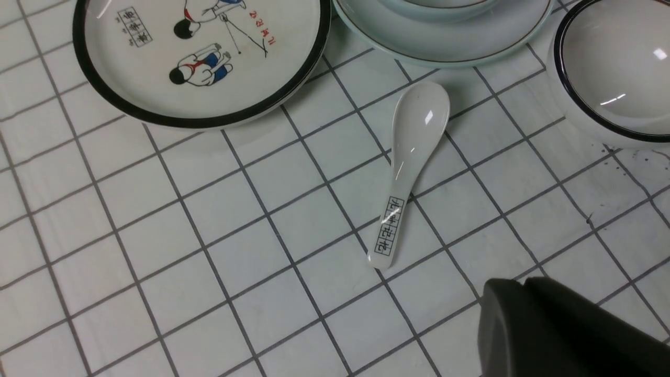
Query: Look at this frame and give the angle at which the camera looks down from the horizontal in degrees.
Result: 71
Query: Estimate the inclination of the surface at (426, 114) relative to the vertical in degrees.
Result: 57
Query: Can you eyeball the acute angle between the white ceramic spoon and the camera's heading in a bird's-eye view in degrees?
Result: 17
